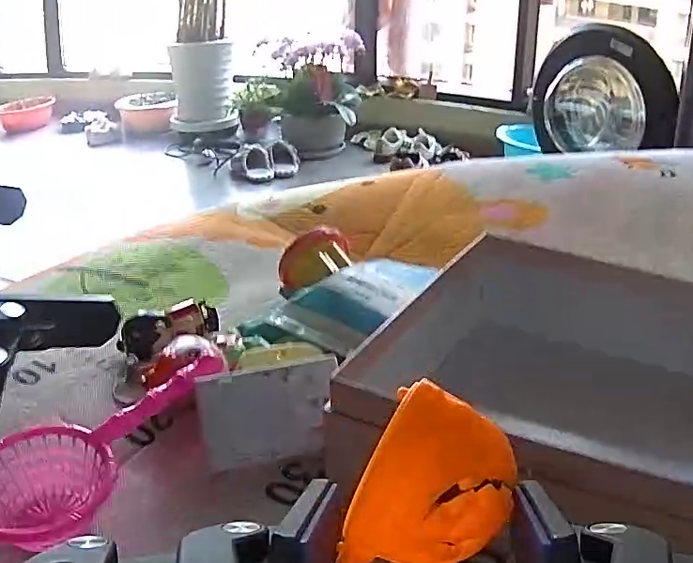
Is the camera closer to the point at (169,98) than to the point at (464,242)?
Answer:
No.
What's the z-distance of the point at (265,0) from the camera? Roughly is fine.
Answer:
296 centimeters.
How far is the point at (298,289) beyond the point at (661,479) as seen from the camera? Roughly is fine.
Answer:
25 centimeters.
